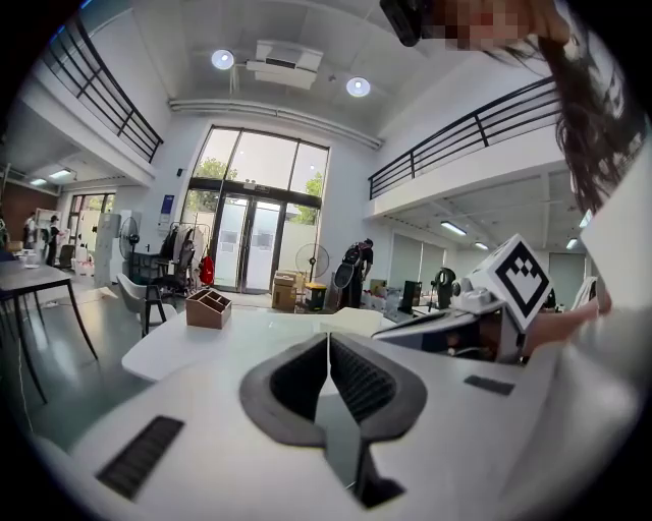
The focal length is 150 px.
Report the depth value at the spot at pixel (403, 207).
about 2.81 m
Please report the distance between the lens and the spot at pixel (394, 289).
about 3.98 m
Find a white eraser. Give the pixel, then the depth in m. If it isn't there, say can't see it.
can't see it
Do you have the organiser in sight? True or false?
true
